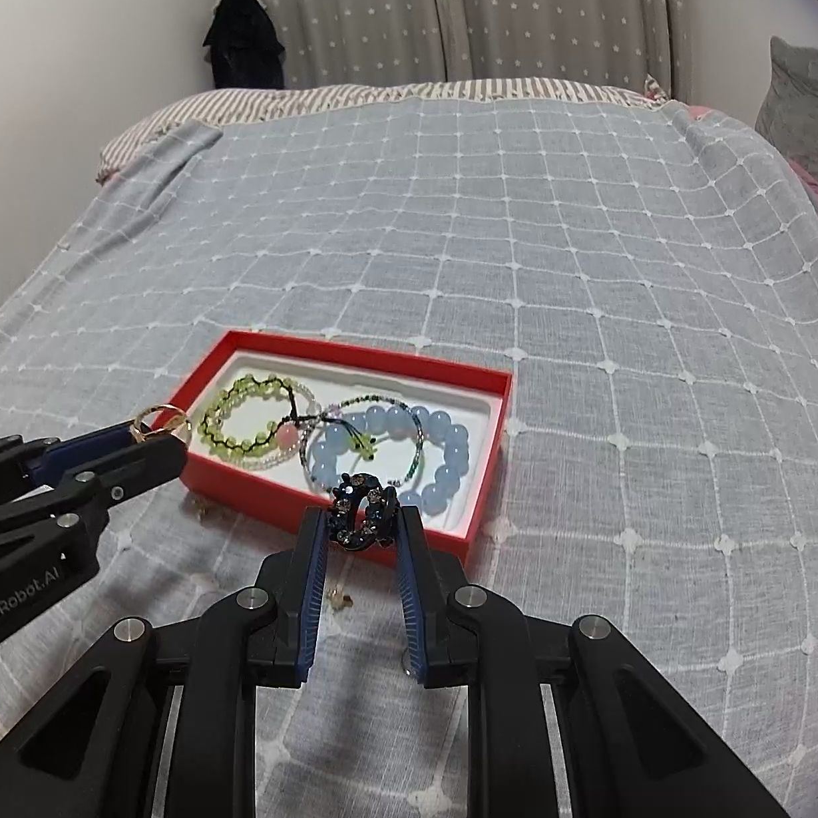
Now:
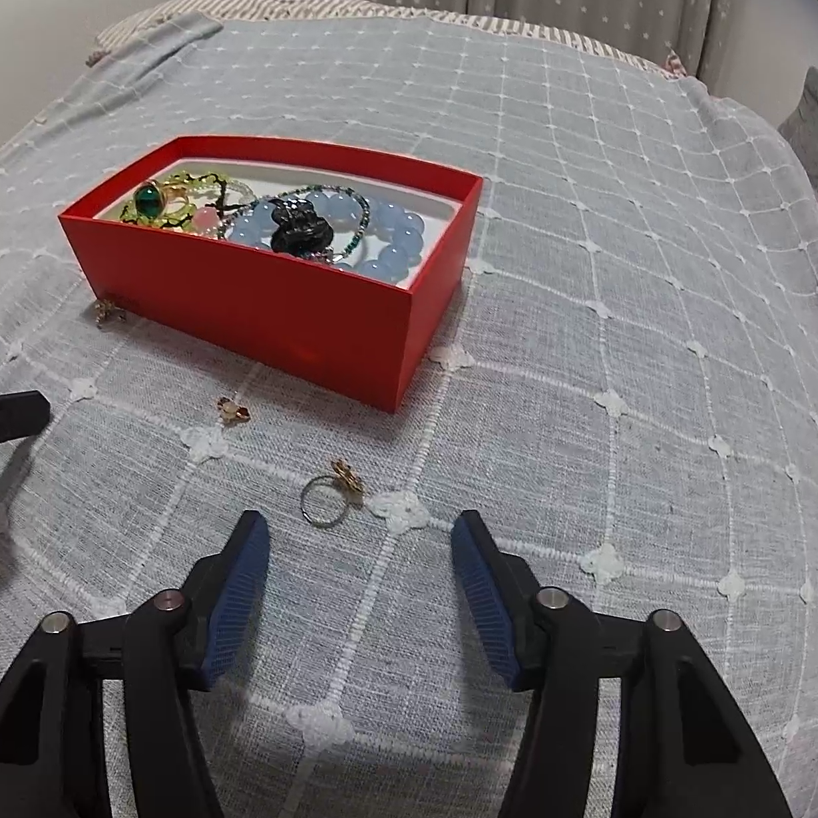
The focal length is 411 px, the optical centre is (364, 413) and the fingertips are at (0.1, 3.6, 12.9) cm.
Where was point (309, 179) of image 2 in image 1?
[362, 383]
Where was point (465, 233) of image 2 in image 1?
[503, 427]
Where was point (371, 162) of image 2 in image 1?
[414, 364]
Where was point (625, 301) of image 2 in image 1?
[642, 421]
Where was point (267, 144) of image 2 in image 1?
[317, 345]
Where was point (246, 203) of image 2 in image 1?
[315, 414]
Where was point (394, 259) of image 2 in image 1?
[448, 479]
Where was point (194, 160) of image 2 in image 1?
[251, 354]
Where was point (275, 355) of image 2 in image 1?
[365, 555]
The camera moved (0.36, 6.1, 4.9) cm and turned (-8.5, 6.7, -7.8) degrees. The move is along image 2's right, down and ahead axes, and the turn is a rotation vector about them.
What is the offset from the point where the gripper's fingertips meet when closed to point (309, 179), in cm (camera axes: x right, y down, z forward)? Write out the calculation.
Match in image 1: (362, 383)
Lens distortion: too large to triangulate
Depth ≈ 17.5 cm
Right of the camera ≈ -2.7 cm
Down from the camera ≈ -11.4 cm
From the fingertips = (right, down, depth) - fingertips = (-2.7, -11.4, 17.5) - (0.1, 3.6, 12.9) = (-2.8, -15.0, 4.6) cm
Between the fingers? no
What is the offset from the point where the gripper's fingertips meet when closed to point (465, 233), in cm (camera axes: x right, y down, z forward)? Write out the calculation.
Match in image 1: (503, 427)
Lens distortion: too large to triangulate
Depth ≈ 16.1 cm
Right of the camera ≈ 4.3 cm
Down from the camera ≈ -7.7 cm
From the fingertips = (right, down, depth) - fingertips = (4.3, -7.7, 16.1) - (0.1, 3.6, 12.9) = (4.2, -11.3, 3.2) cm
Between the fingers? no
